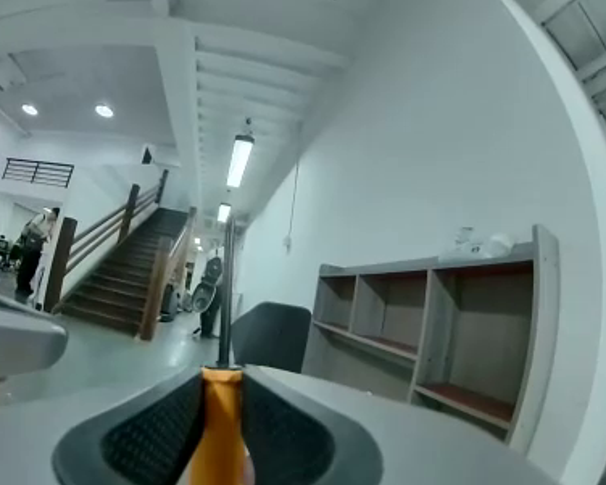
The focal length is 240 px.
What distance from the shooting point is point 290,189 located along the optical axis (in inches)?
94.71

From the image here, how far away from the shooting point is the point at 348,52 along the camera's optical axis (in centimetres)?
145.3

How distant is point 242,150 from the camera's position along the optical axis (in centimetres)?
232.8

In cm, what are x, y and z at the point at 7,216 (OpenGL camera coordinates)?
(-750.6, 81.4, -332.0)

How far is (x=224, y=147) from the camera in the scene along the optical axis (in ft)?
9.46

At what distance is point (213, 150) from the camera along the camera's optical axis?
2.94 meters

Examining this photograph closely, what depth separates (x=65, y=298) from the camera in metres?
2.16

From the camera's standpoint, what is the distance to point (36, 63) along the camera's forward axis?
1.97 meters

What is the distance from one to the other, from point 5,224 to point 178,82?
6852 millimetres

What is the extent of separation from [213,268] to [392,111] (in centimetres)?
288.7

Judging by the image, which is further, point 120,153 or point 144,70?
point 120,153

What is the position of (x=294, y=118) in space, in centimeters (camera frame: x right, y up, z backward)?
(-4.2, 124.8, -235.3)

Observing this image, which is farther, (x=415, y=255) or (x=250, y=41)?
(x=250, y=41)

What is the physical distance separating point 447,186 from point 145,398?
0.86 metres

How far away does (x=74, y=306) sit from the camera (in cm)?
213.0

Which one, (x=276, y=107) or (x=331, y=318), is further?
(x=276, y=107)

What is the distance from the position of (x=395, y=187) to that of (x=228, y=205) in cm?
367.2

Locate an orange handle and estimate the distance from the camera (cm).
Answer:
(219, 468), 8.1 cm
